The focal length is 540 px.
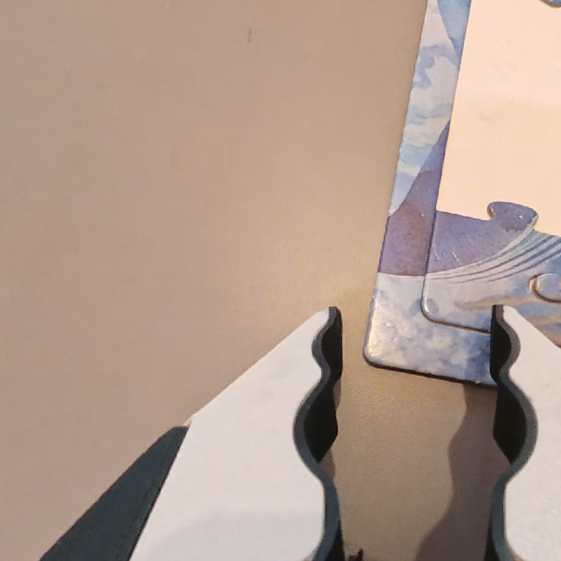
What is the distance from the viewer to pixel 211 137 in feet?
0.575

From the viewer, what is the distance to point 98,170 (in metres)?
0.175

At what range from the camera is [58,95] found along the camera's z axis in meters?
0.183

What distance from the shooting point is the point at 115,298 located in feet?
0.536

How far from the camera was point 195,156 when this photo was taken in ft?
0.570

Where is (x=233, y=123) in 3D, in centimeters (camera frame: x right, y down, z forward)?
(-1.0, -4.3, 17.6)

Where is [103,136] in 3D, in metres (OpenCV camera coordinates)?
(-0.045, -0.037, 0.178)

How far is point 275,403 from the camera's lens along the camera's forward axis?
9.9 centimetres

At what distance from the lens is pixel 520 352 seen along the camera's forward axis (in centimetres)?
10.2

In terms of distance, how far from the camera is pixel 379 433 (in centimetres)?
14.3

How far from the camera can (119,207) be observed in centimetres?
17.1
